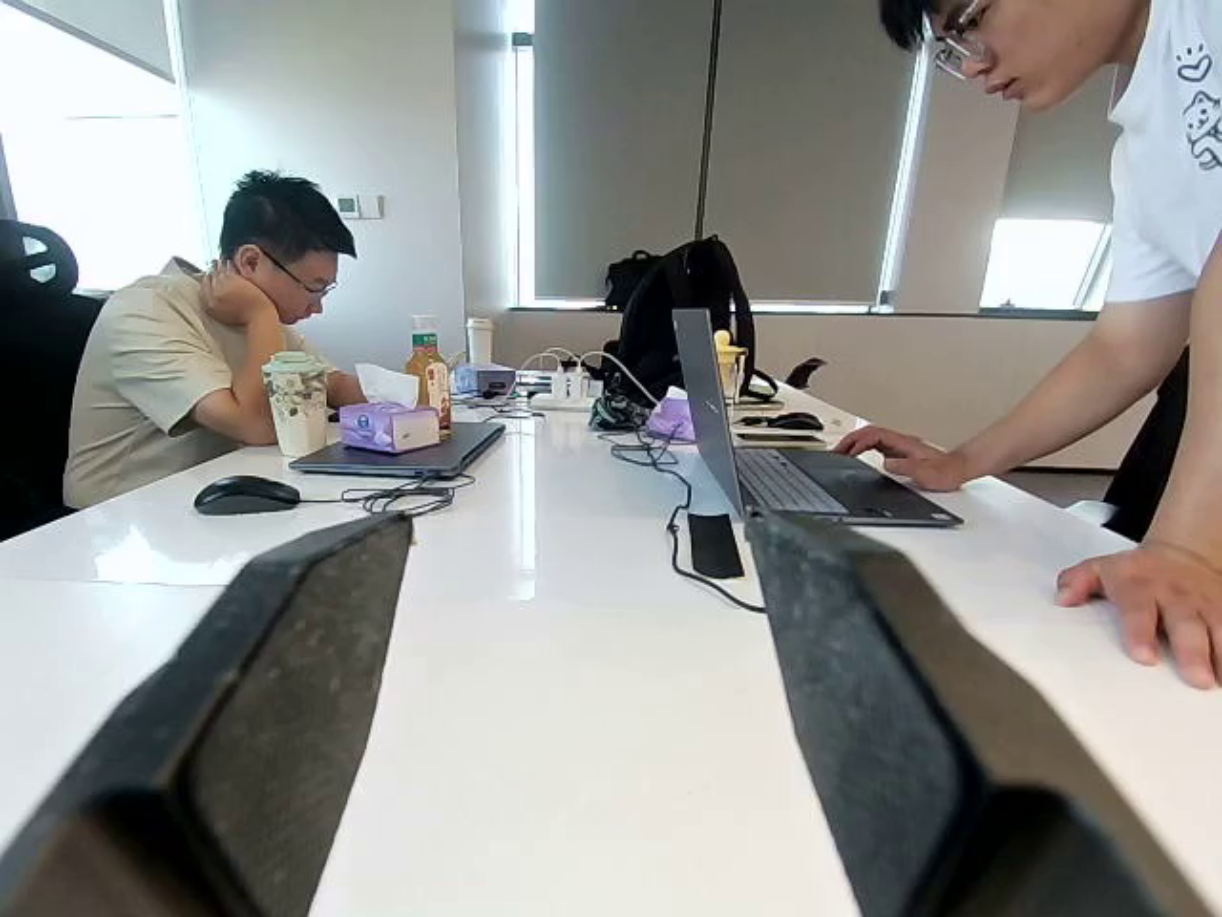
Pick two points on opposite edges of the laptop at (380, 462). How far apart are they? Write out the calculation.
Actual size ≈ 26.7 cm
Edge pixels: (319, 473), (494, 443)
Size in the image = √((494 − 319)² + (473 − 443)²) = 178 px
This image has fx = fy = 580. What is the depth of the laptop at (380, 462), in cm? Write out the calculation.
Depth = focal length × actual size ÷ size in the image = 580 × 26.7 ÷ 178 = 87.0 cm
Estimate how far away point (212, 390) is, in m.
0.93
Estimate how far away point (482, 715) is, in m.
0.35
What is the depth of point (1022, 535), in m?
0.64
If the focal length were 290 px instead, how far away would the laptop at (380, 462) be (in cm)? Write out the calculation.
Depth = focal length × actual size ÷ size in the image = 290 × 26.7 ÷ 178 = 43.5 cm
